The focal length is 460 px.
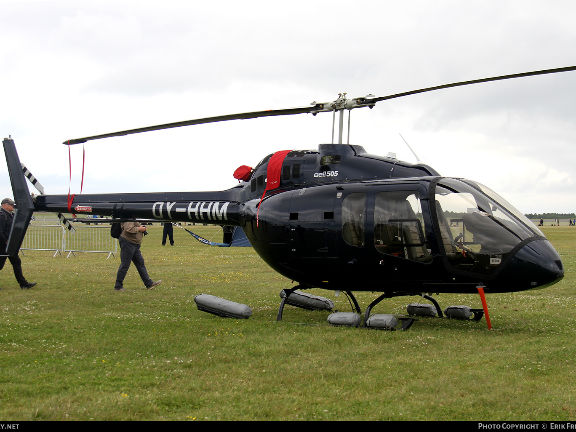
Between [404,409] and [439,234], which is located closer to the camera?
[404,409]

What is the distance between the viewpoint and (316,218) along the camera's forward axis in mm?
8663

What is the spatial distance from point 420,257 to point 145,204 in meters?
7.01

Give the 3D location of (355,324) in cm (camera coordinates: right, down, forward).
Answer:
(121, 196, 838)

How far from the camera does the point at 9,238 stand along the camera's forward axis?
12.0 metres

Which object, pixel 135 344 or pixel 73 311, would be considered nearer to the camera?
pixel 135 344

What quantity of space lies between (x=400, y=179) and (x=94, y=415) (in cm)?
608

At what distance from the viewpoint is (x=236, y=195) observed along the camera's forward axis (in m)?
10.7

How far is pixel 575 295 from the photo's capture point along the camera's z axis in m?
11.8

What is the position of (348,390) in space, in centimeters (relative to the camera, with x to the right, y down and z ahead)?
(67, 195, 519)

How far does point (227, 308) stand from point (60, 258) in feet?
49.6

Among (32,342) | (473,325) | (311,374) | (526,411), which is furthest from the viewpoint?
(473,325)

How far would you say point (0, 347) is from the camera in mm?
6668

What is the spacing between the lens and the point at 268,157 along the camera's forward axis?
10040 mm

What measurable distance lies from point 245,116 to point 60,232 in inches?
1038

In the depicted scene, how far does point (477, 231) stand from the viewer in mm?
7677

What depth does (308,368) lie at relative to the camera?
5.96 meters

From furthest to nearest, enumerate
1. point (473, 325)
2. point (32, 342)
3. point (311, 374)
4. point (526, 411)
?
point (473, 325), point (32, 342), point (311, 374), point (526, 411)

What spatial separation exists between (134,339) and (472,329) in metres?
5.77

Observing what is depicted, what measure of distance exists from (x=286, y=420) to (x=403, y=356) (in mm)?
2641

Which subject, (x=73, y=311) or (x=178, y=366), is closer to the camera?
(x=178, y=366)

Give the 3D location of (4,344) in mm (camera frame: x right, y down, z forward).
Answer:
(-4226, 1914, 6831)

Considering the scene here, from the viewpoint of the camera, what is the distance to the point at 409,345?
7.06 meters
